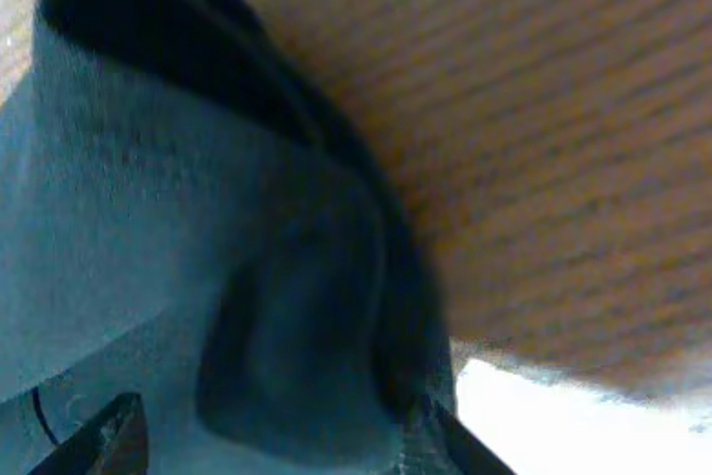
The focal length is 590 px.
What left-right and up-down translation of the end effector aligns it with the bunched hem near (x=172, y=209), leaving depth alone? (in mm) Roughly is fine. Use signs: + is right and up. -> [-13, +40]
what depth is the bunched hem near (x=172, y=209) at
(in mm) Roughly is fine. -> 80
